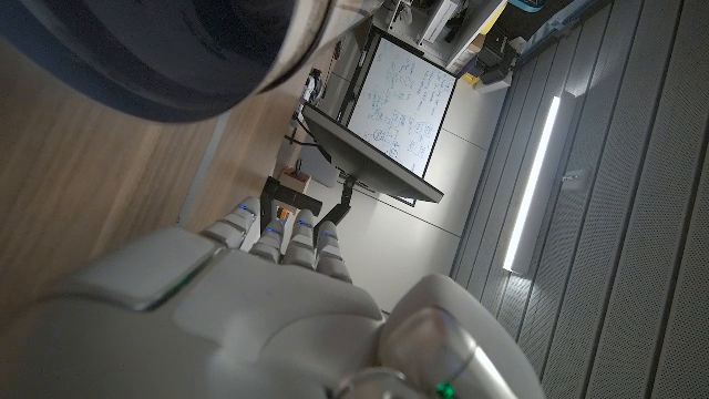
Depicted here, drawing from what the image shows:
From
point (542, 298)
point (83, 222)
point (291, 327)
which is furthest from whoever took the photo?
point (542, 298)

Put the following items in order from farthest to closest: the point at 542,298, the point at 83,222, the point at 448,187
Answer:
the point at 448,187, the point at 542,298, the point at 83,222

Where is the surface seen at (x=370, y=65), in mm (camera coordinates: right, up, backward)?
(167, 1033, -1967)

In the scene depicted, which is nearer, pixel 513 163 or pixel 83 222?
pixel 83 222

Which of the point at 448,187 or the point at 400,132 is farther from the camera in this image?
the point at 448,187

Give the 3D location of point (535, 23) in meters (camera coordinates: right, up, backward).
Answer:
(1.518, 1.370, -2.004)

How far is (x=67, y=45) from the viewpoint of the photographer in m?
0.079

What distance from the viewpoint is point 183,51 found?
115mm

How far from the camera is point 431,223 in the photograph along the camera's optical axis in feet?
7.296

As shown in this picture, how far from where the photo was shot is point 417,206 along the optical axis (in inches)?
86.80

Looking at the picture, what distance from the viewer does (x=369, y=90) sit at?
77.27 inches

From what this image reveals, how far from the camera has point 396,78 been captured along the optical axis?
1.987m

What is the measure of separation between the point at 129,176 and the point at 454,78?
2.341 metres

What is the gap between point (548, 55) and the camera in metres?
2.170

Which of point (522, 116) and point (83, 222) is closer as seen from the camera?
point (83, 222)

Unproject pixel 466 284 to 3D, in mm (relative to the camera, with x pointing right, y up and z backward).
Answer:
(974, -605, -2040)

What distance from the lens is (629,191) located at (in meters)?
1.251

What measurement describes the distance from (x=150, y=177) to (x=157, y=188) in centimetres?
1.5

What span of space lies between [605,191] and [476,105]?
1.330 meters

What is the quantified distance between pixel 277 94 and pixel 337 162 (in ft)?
1.161

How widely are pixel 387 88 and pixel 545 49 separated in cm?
154.9

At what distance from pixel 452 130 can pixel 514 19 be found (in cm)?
90.0

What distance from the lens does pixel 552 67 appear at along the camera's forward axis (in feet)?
6.861
